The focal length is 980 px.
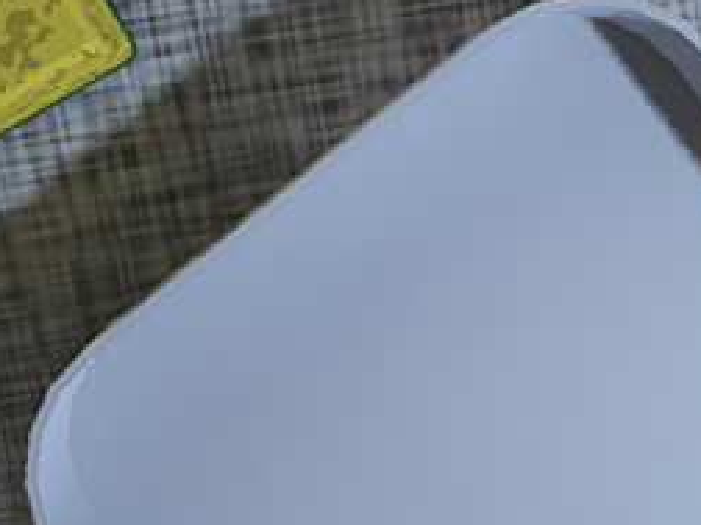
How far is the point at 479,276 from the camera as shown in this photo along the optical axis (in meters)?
0.231

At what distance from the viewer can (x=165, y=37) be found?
0.735ft

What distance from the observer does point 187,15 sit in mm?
223

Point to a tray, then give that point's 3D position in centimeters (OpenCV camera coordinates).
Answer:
(571, 420), at (5.3, 3.8, 23.8)

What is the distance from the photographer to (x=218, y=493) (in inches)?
9.44

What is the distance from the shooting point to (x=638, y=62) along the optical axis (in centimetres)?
22.3

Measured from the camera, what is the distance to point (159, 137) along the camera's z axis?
22.8 centimetres

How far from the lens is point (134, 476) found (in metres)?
0.239
